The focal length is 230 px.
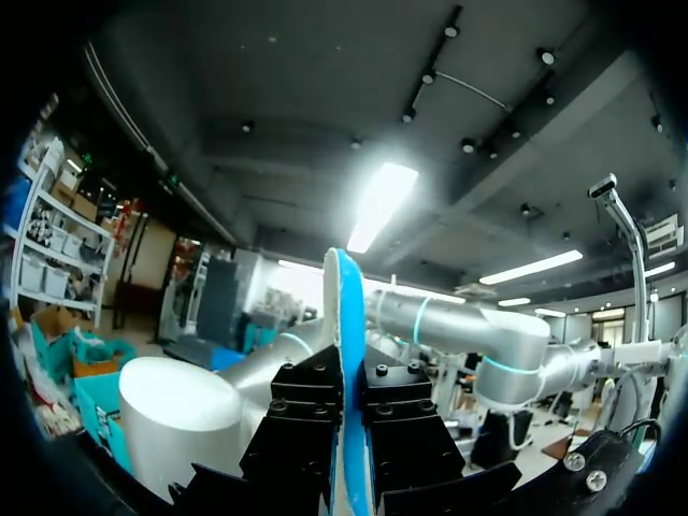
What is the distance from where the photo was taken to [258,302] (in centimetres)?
430.2

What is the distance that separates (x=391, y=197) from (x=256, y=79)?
1.75m

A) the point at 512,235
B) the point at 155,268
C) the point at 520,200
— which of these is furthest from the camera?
the point at 155,268

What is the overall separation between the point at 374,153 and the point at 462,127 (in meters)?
0.96

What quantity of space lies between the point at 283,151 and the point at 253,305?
10.350ft

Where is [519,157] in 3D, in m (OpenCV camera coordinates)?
(1.306, -0.819, 1.242)

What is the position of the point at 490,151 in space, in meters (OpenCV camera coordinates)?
(1.259, -1.010, 1.566)

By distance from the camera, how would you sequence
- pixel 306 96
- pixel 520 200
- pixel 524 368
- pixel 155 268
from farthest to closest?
1. pixel 155 268
2. pixel 520 200
3. pixel 306 96
4. pixel 524 368

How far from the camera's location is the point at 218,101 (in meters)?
1.65

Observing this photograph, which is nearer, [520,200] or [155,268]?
[520,200]

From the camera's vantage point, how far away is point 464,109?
135.7 centimetres

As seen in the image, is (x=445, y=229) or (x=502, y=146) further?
(x=445, y=229)

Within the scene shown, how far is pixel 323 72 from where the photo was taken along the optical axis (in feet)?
4.40

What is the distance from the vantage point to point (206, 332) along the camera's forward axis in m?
1.67

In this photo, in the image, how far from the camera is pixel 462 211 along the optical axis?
7.354 ft

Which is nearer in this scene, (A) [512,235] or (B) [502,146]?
(B) [502,146]

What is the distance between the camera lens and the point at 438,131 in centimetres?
169.2

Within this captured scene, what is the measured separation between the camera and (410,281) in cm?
444.2

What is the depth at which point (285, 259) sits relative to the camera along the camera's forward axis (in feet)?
14.56

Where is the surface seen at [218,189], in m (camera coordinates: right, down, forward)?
(-1.995, -1.130, 2.920)

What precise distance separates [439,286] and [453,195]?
2.60 metres

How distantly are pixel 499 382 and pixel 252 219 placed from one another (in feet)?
14.92

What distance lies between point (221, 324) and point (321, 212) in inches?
86.41
